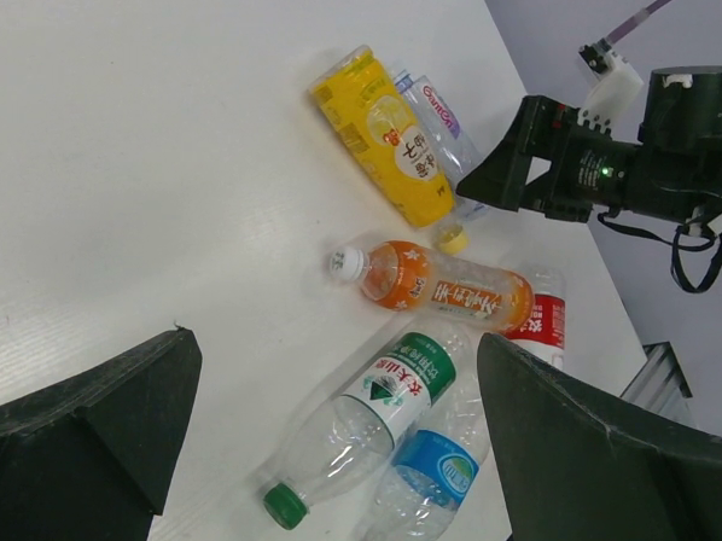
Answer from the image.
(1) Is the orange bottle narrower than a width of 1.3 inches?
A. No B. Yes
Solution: A. No
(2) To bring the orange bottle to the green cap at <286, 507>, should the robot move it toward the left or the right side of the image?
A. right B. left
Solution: B. left
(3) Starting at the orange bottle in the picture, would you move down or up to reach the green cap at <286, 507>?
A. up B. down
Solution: B. down
